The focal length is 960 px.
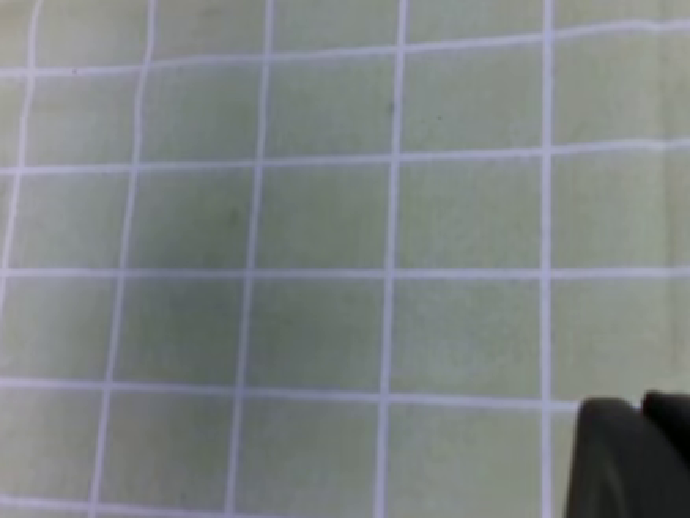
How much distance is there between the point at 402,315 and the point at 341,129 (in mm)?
68

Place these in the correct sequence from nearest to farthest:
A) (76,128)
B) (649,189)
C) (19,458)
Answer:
(649,189), (19,458), (76,128)

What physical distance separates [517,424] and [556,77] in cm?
11.0

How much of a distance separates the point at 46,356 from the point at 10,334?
17 millimetres

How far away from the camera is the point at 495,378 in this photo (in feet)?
0.951

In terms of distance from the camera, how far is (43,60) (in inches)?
14.18

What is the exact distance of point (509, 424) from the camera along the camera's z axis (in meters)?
0.285

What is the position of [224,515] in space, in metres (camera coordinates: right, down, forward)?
(-0.038, 0.080, 0.297)

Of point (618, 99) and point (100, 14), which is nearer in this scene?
point (618, 99)

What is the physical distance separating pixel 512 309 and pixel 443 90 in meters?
0.077

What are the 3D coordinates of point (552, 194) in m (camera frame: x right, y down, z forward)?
(0.063, -0.020, 0.301)

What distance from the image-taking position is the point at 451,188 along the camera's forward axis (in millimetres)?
309

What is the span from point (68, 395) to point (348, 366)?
9.8cm

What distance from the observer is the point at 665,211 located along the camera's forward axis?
0.291 metres

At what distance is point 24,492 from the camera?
1.030 feet

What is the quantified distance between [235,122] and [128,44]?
2.20 inches

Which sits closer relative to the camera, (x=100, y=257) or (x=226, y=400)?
(x=226, y=400)

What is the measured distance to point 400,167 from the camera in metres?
0.315

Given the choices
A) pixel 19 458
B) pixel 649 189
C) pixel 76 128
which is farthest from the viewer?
pixel 76 128

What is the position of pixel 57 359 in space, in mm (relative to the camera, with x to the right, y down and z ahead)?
(-99, 35, 325)

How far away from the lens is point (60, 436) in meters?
0.317

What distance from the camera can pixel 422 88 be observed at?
0.321 meters

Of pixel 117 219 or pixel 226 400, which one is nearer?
pixel 226 400
